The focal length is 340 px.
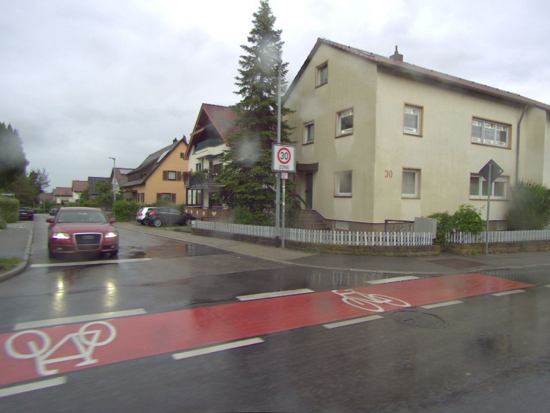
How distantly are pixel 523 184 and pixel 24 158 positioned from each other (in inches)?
2340

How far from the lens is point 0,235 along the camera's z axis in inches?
532

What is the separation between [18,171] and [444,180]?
5928 centimetres

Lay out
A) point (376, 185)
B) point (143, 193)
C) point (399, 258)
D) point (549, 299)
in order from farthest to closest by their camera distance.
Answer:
1. point (143, 193)
2. point (549, 299)
3. point (376, 185)
4. point (399, 258)

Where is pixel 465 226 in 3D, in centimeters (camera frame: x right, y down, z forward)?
(639, 64, 1174)

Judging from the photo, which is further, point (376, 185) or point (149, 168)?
point (149, 168)

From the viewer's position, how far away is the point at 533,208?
19.2 metres

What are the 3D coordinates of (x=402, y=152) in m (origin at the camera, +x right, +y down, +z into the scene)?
(5.77, -2.36, 15.74)

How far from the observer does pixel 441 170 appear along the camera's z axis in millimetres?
17192

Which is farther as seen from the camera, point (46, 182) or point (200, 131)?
point (46, 182)

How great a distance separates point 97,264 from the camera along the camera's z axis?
926 cm

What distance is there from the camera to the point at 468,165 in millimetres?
18334

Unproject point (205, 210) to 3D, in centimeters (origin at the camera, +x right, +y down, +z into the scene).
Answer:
(-534, 32, 2569)

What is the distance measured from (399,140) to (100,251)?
12924mm

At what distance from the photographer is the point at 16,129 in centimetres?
5029

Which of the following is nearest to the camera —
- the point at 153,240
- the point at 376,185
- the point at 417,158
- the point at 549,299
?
the point at 153,240

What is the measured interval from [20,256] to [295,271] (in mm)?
7592

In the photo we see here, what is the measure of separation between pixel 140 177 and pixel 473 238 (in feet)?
120

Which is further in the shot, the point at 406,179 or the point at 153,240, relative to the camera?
the point at 406,179

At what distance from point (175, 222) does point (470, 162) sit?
65.1 ft

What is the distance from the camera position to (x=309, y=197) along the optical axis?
60.8 feet

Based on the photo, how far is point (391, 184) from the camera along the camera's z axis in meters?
15.4

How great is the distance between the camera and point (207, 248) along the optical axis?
16346 millimetres
